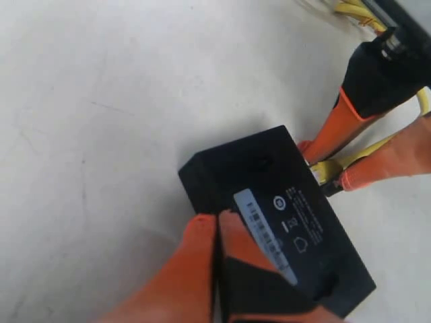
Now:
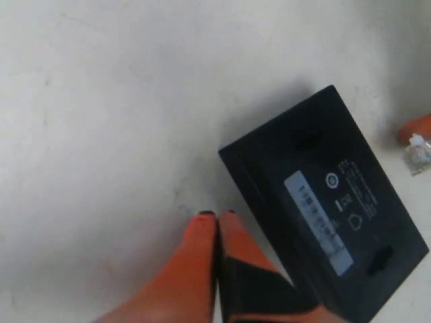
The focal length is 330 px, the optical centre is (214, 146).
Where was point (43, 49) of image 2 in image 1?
[80, 131]
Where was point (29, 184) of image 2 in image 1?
[73, 256]
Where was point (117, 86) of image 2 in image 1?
[144, 159]
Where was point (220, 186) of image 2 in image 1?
hidden
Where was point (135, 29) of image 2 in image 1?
[155, 109]
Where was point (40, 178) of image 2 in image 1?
[82, 249]
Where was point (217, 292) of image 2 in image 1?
on the gripper
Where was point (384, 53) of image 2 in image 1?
hidden
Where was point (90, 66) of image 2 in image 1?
[121, 143]
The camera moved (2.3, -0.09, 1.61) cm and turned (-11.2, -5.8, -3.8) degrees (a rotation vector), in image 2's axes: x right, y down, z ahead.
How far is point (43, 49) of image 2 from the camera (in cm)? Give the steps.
Match in image 1: (80, 131)
Lens distortion: small
Without the rotation = (80, 131) rotated by (11.2, 5.8, 3.8) degrees = (118, 59)
Disparity in x = 118 - 43 = 75 px
Pixels from centre = 118 - 214 = -96 px
Depth = (focal length * move right - pixels from centre * move ahead) / disparity = (330 * 2.3 - (-96) * 1.61) / 75 = (759 - (-154.56)) / 75 = 913.56 / 75 = 12.2 cm
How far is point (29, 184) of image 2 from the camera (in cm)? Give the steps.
Match in image 1: (73, 256)
Lens distortion: small
Without the rotation = (73, 256) rotated by (11.2, 5.8, 3.8) degrees = (111, 178)
Disparity in x = 111 - 29 = 82 px
Pixels from centre = 111 - 214 = -103 px
Depth = (focal length * move right - pixels from centre * move ahead) / disparity = (330 * 2.3 - (-103) * 1.61) / 82 = (759 - (-165.83)) / 82 = 924.83 / 82 = 11.3 cm
